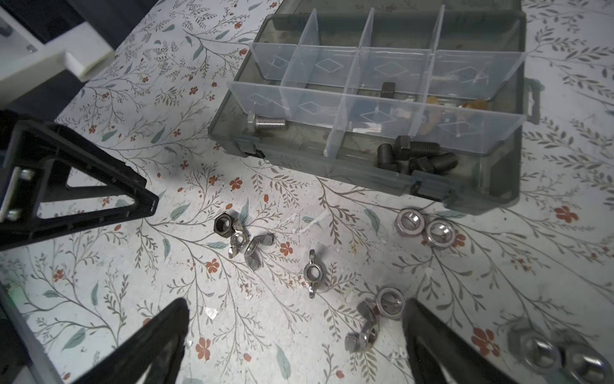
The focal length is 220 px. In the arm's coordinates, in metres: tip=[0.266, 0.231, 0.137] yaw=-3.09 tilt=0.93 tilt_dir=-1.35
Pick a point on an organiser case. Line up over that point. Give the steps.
Organiser case: at (331, 168)
Where the gripper would land: (323, 302)
Error right in the picture ≈ 0.020 m
Error up in the picture ≈ 0.113 m
Picture right, in the arm's axes = (cos(yaw), sin(yaw)) = (cos(-3.09), sin(-3.09)) = (-0.999, -0.052)
Picture up, in the arm's axes = (-sin(yaw), cos(yaw)) = (0.052, -0.999)
Move = error right × picture right + error up × picture up = 0.020 × (-0.999, -0.052) + 0.113 × (0.052, -0.999) = (-0.014, -0.114) m
New position = tip + move = (0.266, 0.231) + (-0.014, -0.114) = (0.252, 0.117) m
Length of the move = √((-0.014)² + (-0.114)²) = 0.115 m
Lined up before the move (within 0.02 m)? 0.115 ≥ 0.02, so no
